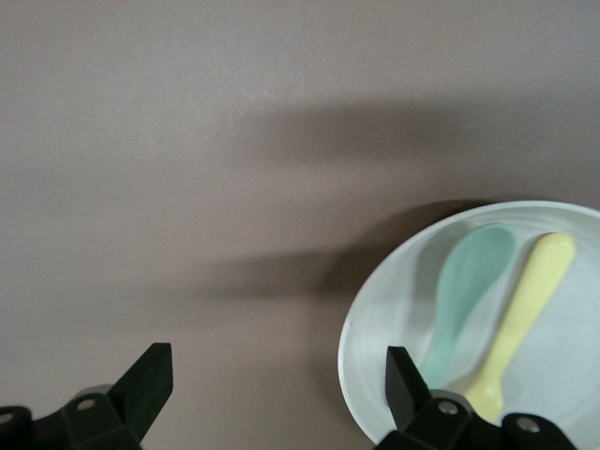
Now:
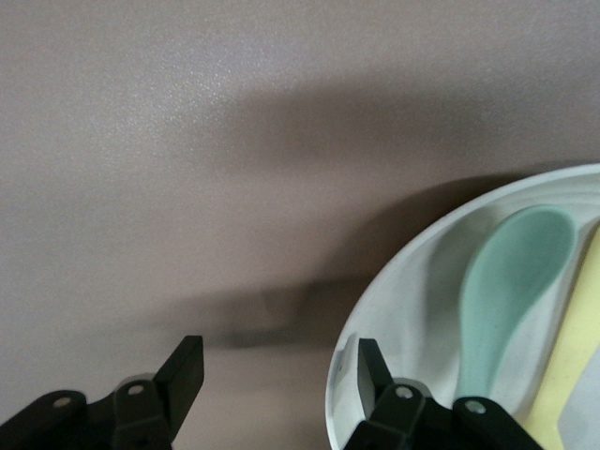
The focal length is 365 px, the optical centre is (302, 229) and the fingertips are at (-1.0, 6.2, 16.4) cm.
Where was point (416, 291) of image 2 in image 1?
[409, 274]
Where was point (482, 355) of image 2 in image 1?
[450, 323]
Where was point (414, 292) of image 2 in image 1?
[407, 275]
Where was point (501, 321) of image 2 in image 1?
[465, 301]
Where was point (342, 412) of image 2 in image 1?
[349, 357]
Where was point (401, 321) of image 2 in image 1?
[396, 296]
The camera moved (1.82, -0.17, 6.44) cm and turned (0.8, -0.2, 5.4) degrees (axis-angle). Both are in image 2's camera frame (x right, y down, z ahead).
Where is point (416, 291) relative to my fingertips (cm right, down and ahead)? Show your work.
In image 1: (409, 274)
Lens distortion: small
Corrected for the turn = (409, 274) rotated by (-0.8, 0.2, -5.4) degrees = (415, 269)
Disparity in y = 269 − 291 = -22 px
Pixels from centre = 269 − 229 = 40 px
Depth = (focal length × move down − pixels from centre × move ahead) / disparity = (365 × (-0.17) − 40 × 6.44) / (-22) = (-62.05 − 257.6) / (-22) = -319.65 / (-22) = 14.5 cm
Right of the camera = (x − centre x) × depth / focal length = (416 − 302) × 14.5 / 365 = 4.5 cm
Down from the camera = (y − centre y) × depth / focal length = (291 − 229) × 14.5 / 365 = 2.5 cm
Offset = (right, down, depth) − fingertips = (4.5, 2.5, 14.5) − (-1.0, 6.2, 16.4) = (5.5, -3.7, -1.9) cm
Between the fingers? no
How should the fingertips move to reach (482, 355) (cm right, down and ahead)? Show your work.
In image 1: (450, 323)
Lens distortion: small
Corrected for the turn = (450, 323) rotated by (-0.8, 0.2, -5.4) degrees = (460, 314)
Disparity in y = 314 − 355 = -41 px
Pixels from centre = 314 − 229 = 85 px
Depth = (focal length × move down − pixels from centre × move ahead) / disparity = (365 × (-0.17) − 85 × 6.44) / (-41) = (-62.05 − 547.4) / (-41) = -609.45 / (-41) = 14.9 cm
Right of the camera = (x − centre x) × depth / focal length = (482 − 302) × 14.9 / 365 = 7.3 cm
Down from the camera = (y − centre y) × depth / focal length = (355 − 229) × 14.9 / 365 = 5.1 cm
Offset = (right, down, depth) − fingertips = (7.3, 5.1, 14.9) − (-1.0, 6.2, 16.4) = (8.3, -1.1, -1.5) cm
Between the fingers? no
